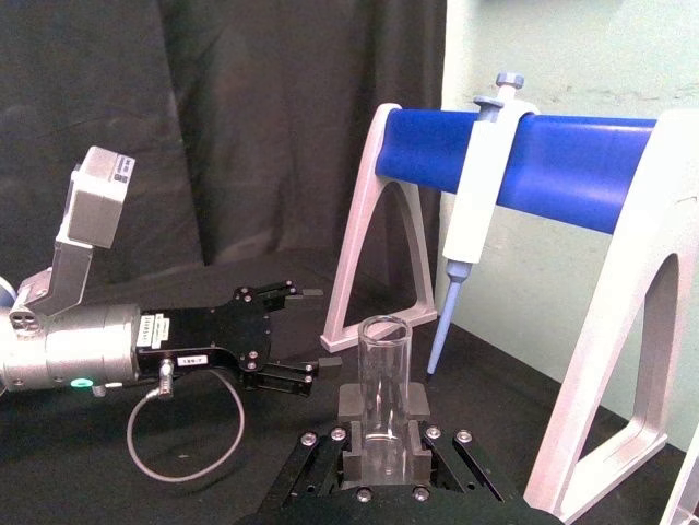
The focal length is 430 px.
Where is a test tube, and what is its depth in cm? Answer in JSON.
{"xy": [384, 334], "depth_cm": 14.5}
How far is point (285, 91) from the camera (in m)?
0.733
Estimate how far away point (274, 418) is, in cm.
41.0
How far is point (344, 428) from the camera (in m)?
0.145
